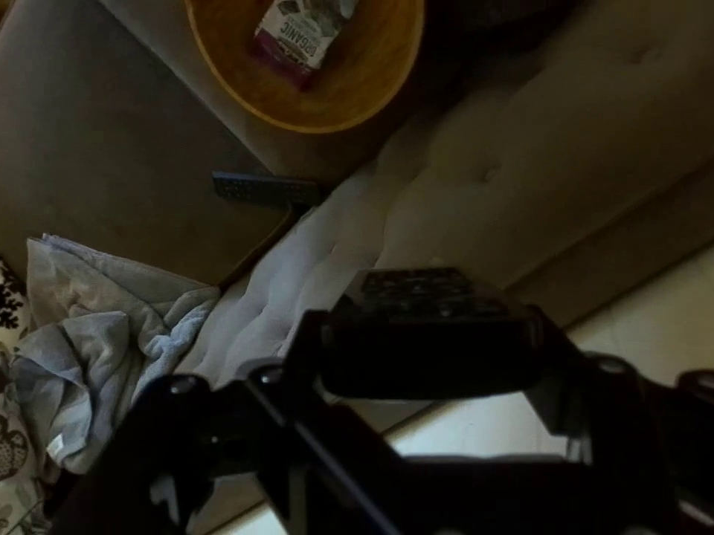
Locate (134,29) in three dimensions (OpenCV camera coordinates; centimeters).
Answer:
(-35.2, -37.7, 84.2)

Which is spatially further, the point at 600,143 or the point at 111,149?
the point at 111,149

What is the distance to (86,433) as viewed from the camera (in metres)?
0.864

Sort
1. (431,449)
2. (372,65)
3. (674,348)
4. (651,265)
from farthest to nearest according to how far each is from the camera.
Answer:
(372,65), (431,449), (651,265), (674,348)

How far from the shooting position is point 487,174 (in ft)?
1.837

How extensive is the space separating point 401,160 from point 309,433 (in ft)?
2.210

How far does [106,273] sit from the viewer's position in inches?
38.71

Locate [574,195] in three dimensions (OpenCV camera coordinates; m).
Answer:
(0.186, -0.062, 0.484)

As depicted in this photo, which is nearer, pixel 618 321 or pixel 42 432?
pixel 618 321

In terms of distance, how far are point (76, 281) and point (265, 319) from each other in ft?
1.467

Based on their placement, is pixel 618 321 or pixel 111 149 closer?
pixel 618 321

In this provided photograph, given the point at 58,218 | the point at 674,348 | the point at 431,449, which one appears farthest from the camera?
the point at 58,218

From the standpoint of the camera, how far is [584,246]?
0.508 m

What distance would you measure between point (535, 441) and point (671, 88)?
11.93 inches

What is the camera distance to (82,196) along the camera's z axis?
37.23 inches

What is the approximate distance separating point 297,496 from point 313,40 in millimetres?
673

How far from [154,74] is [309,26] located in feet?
1.066

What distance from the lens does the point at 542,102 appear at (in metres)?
0.545

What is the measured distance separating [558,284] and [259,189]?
511 millimetres

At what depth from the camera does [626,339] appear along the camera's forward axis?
0.490 metres

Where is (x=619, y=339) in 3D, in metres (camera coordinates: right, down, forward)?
(0.230, 0.064, 0.495)

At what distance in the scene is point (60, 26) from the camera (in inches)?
34.16

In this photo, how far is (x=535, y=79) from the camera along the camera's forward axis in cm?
58.3
